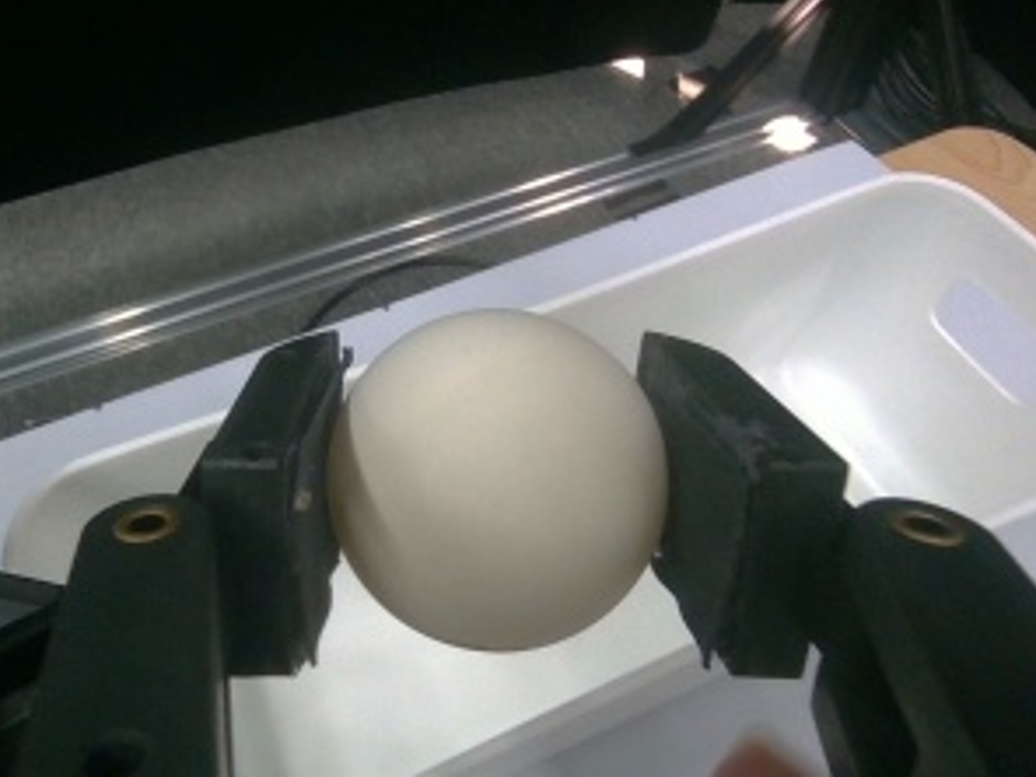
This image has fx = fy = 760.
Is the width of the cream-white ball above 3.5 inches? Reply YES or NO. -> NO
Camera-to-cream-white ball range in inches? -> 3.1
